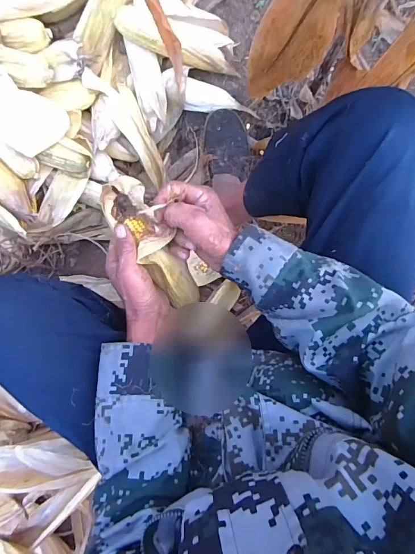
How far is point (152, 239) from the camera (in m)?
0.454
